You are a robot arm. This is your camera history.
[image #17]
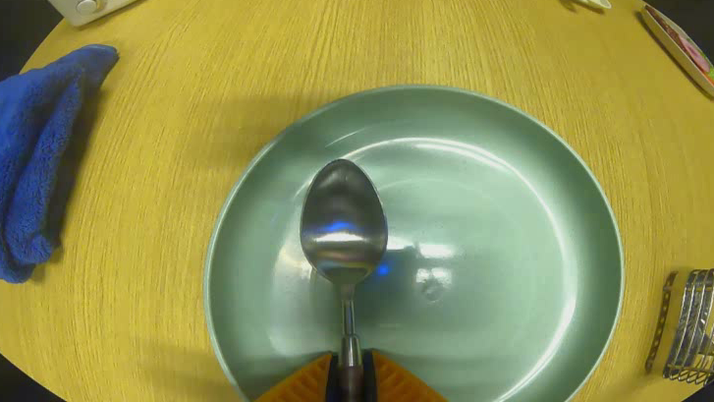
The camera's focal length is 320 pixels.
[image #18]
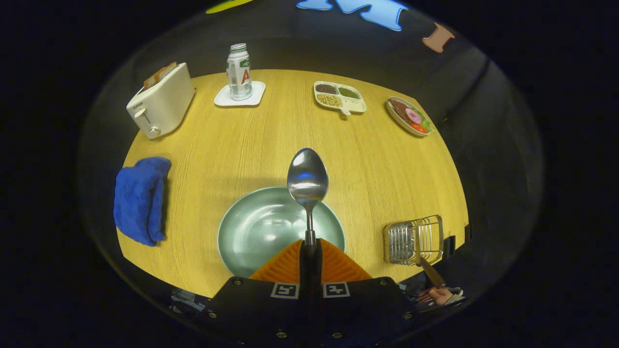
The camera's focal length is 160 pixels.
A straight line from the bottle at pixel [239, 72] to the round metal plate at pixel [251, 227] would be 36 centimetres long.
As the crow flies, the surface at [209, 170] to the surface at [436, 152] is 72 centimetres.
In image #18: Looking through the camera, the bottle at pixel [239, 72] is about 23 centimetres away.
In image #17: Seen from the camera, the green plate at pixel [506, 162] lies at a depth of 15 centimetres.
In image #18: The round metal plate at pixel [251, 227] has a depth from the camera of 22 centimetres.
